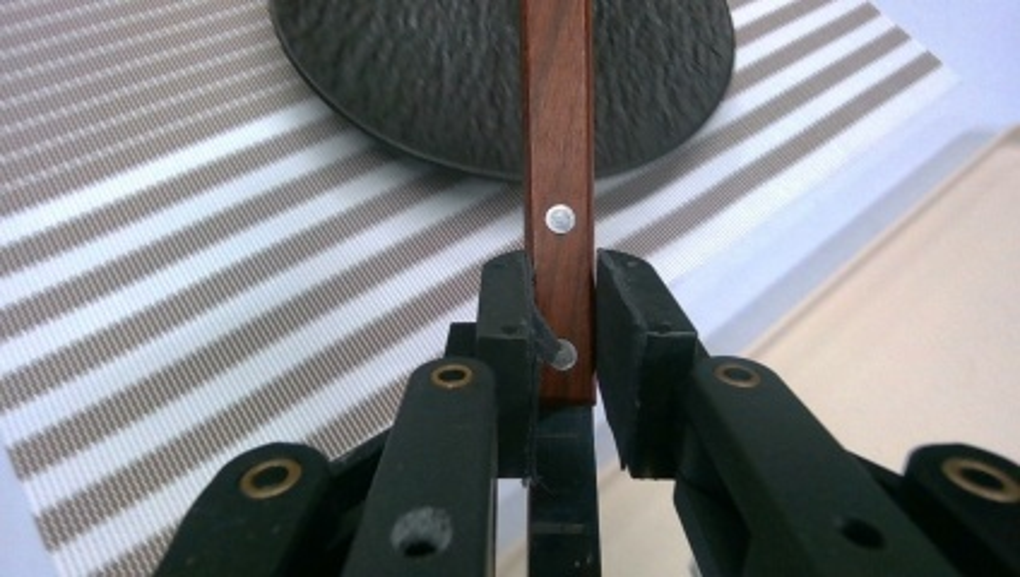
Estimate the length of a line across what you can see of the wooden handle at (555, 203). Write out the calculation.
True size: about 1.2 cm
Edge pixels: (528, 203), (590, 203)
Apparent size = 590 - 528 = 62 px
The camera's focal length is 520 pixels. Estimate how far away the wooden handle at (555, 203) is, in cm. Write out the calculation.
Depth = focal length * true size / apparent size = 520 * 1.2 / 62 = 10.1 cm
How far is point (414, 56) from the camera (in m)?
0.226
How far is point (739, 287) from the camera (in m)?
0.214
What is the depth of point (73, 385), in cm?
16.2
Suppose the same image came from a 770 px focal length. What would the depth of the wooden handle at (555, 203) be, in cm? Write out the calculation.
Depth = focal length * true size / apparent size = 770 * 1.2 / 62 = 14.9 cm
